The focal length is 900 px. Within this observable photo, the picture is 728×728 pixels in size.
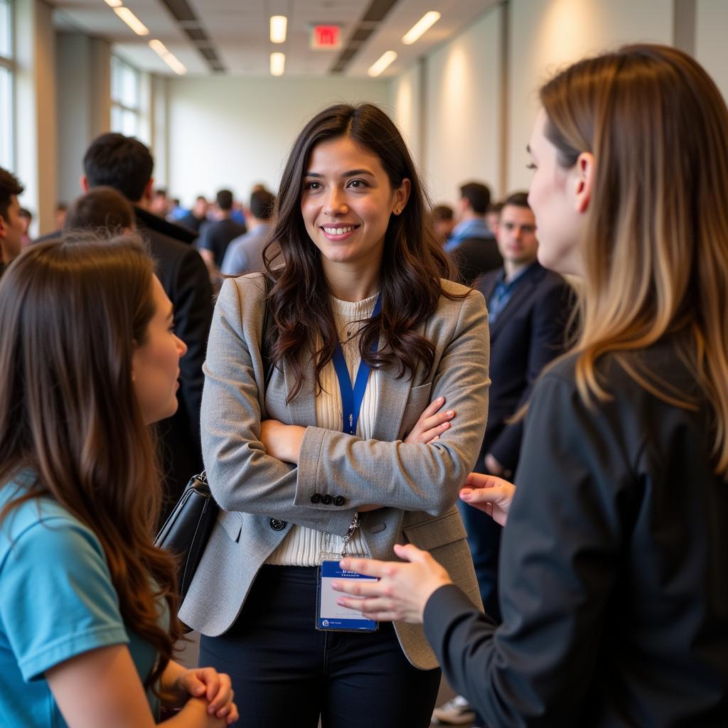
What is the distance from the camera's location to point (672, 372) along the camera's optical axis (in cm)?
102

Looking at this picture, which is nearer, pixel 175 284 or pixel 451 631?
pixel 451 631

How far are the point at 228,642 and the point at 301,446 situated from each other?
409 mm

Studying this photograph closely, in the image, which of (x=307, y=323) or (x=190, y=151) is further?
(x=190, y=151)

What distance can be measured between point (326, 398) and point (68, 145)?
1350 cm

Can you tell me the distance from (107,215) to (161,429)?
71 centimetres

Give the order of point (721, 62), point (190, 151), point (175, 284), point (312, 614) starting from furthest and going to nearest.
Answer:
point (190, 151)
point (721, 62)
point (175, 284)
point (312, 614)

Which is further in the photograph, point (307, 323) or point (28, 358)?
point (307, 323)

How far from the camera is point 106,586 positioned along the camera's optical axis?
108 centimetres

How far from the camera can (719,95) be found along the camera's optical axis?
110cm

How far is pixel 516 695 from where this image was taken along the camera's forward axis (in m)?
1.04

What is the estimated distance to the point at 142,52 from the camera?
16672 mm

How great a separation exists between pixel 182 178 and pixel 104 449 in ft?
70.3

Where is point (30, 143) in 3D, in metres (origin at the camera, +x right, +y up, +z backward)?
(-4.22, 2.78, -11.41)

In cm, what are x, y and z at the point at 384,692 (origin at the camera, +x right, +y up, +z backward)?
(4, -62, -169)

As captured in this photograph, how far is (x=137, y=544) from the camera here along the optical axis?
1223 millimetres

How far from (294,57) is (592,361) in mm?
17019

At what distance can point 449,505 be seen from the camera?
1.71 m

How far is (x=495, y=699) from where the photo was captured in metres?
1.06

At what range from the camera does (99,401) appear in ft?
3.83

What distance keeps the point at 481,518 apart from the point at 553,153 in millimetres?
2669

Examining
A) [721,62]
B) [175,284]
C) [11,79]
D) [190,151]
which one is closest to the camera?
[175,284]

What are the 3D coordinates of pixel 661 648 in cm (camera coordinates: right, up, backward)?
(34, -32, -102)
